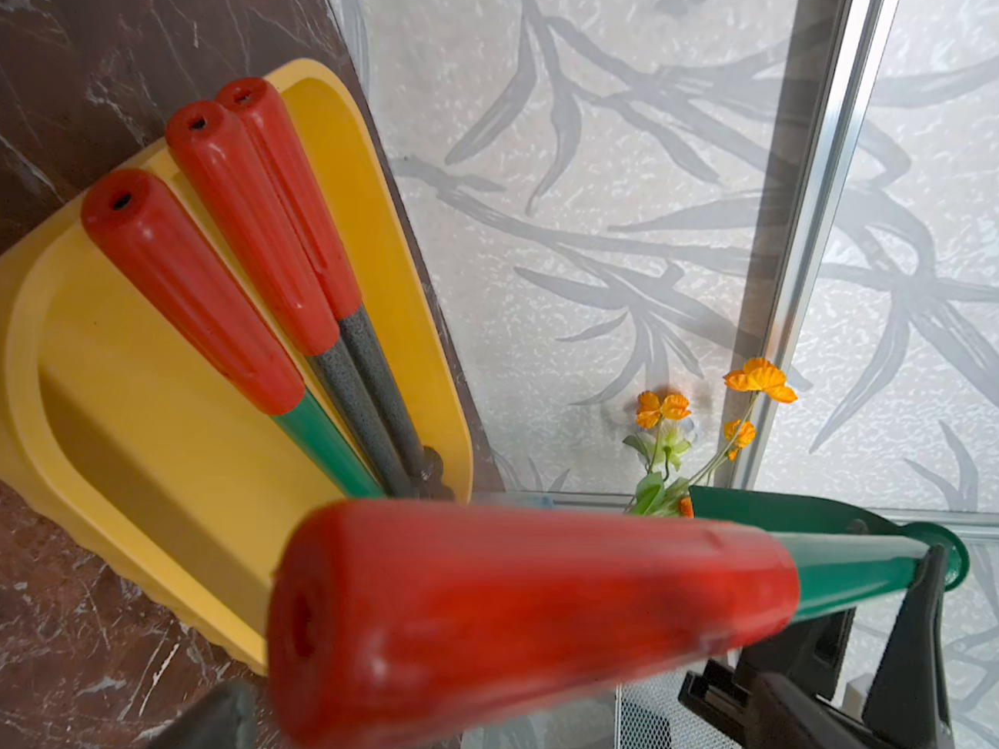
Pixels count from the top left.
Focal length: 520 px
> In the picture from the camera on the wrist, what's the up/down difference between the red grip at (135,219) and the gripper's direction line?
6.8 cm up
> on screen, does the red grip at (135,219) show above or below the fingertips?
above
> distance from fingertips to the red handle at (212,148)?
roughly 18.1 cm
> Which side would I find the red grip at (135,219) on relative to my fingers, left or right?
left
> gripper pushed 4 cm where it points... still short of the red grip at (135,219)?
yes
